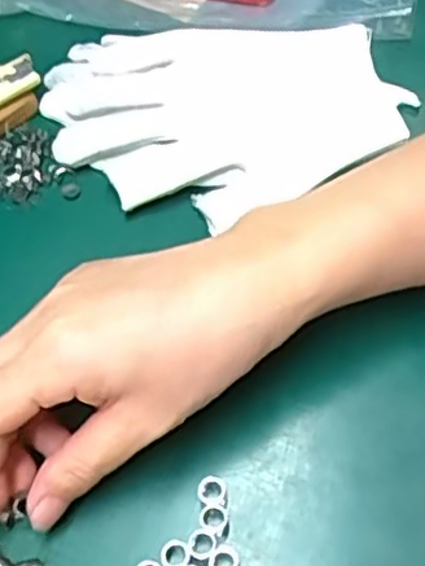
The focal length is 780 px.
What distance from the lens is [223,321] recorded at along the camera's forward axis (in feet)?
0.88

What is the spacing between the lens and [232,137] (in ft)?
1.27

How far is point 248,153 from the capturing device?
1.251 feet

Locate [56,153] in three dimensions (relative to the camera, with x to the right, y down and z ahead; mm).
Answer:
(-79, -66, 392)

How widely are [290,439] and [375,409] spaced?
3.6cm

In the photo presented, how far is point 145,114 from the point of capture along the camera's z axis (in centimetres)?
40.0

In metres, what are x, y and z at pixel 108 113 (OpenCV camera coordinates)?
(-0.054, -0.088, 0.402)

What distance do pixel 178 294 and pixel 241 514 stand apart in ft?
0.30

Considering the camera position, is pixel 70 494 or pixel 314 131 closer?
pixel 70 494

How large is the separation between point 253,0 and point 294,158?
0.12 m

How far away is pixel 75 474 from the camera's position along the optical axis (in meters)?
0.28

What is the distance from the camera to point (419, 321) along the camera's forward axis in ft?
1.07

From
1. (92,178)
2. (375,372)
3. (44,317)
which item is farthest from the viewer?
(92,178)

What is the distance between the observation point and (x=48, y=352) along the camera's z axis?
260 mm

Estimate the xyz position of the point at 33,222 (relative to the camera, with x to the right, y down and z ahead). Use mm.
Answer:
(-87, -30, 379)

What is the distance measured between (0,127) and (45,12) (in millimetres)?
95

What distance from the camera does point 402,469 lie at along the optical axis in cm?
30.0

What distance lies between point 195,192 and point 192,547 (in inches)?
6.52

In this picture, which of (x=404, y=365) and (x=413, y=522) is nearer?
(x=413, y=522)

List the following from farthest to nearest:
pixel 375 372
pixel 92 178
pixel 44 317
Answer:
pixel 92 178
pixel 375 372
pixel 44 317

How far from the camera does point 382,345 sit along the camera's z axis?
32.6 cm

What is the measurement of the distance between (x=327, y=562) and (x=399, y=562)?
2.6 centimetres
